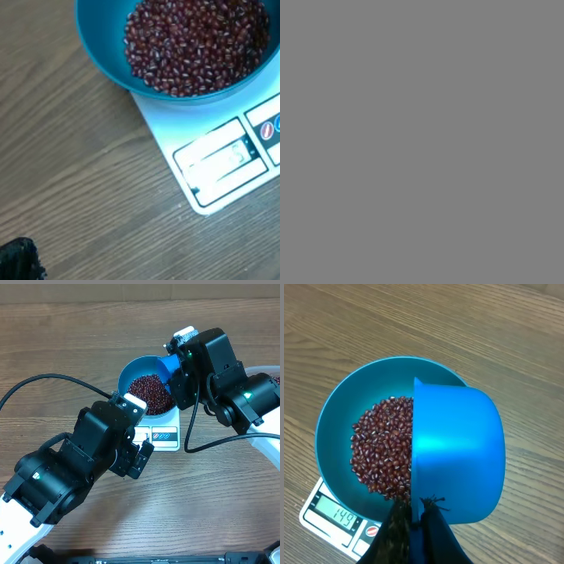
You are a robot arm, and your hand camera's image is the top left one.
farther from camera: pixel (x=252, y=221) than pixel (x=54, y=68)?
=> nope
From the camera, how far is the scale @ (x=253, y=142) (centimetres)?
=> 32.8 centimeters
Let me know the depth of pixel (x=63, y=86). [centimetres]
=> 41.2 centimeters
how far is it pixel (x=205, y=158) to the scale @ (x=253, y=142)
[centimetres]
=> 4.4 centimeters
